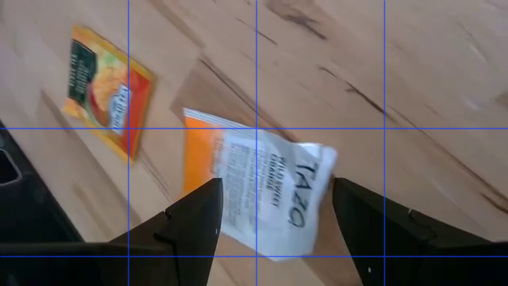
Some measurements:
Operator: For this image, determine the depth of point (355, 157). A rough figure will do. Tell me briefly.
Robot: Depth: 11 centimeters.
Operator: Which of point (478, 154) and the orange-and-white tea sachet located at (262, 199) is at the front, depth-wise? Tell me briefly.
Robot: Point (478, 154) is closest.
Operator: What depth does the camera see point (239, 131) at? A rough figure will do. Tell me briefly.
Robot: That's 13 centimeters.
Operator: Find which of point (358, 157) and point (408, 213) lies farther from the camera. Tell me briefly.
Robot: Point (358, 157) is further.
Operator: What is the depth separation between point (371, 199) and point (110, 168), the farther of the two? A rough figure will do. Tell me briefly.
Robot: Point (110, 168) sits 11 centimeters further back.
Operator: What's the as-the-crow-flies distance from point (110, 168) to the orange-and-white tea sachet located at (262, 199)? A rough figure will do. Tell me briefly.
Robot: Around 13 centimeters, point to point.
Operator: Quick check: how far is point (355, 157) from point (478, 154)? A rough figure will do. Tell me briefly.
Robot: About 4 centimeters, straight-line.
